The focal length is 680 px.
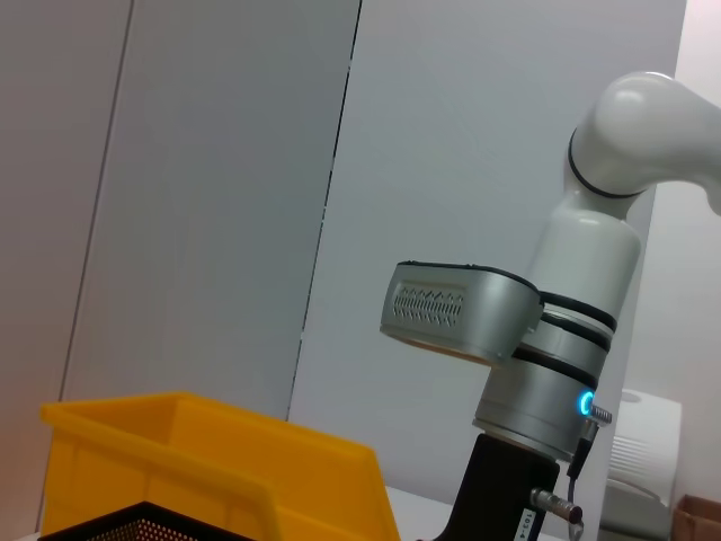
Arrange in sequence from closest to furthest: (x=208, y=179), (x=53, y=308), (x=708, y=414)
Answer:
(x=53, y=308) → (x=208, y=179) → (x=708, y=414)

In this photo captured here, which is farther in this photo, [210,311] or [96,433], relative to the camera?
[210,311]

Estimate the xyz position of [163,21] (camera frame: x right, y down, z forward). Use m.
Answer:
(-0.158, -0.210, 0.577)

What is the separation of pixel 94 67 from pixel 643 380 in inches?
87.13

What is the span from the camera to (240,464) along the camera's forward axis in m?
0.531

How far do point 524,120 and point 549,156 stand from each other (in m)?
0.054

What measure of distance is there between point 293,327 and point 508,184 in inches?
12.69

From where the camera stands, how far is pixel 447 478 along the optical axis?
0.839 metres

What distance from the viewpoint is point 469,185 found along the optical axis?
85.2cm

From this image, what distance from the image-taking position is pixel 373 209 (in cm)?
89.1

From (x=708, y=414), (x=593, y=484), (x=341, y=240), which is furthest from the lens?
(x=708, y=414)

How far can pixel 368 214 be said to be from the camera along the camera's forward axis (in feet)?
2.926

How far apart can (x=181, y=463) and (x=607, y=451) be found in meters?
0.556

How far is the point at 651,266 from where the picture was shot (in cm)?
229.9

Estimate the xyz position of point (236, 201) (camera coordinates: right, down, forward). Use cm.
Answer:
(-12.2, -7.6, 71.2)

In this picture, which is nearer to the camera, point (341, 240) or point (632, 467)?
point (341, 240)

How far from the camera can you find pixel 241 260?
2.426 feet

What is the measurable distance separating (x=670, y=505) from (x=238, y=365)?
83.32 inches

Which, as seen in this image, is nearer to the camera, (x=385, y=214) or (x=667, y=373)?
(x=385, y=214)

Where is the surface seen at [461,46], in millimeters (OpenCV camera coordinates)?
(135, -284, 864)

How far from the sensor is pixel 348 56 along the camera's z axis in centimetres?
90.8

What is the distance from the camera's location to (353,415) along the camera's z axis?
2.899 feet

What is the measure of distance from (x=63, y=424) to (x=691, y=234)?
2.243 metres
